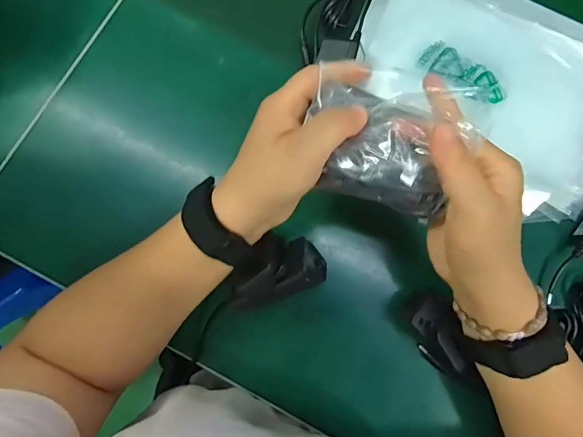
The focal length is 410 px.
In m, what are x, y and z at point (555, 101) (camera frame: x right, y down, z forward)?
(0.235, -0.104, 0.335)

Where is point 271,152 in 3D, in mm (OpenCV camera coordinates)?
(-11, -40, 241)

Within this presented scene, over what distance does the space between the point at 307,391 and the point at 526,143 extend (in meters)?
0.29

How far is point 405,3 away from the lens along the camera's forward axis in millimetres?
368

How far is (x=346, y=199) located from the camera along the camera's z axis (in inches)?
19.77

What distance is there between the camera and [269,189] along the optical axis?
245mm

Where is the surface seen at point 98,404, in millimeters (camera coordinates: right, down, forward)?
(-140, 137, 329)

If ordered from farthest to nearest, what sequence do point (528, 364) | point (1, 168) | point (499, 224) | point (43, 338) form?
point (1, 168) → point (43, 338) → point (528, 364) → point (499, 224)

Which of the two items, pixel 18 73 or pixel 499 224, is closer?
pixel 499 224

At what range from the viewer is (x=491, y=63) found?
1.124 feet

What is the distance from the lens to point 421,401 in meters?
0.36

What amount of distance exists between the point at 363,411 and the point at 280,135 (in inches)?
10.43

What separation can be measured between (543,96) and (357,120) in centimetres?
21.4

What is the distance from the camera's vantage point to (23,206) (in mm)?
406

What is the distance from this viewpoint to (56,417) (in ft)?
0.84

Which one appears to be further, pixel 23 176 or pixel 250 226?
pixel 23 176

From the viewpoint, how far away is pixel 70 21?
40.9 centimetres

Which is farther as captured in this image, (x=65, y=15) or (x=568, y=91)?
(x=65, y=15)

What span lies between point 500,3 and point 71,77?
1.349ft

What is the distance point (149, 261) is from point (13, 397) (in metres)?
0.10

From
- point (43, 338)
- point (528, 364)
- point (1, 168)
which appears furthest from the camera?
point (1, 168)

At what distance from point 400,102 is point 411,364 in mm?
244

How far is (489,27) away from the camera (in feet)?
1.14
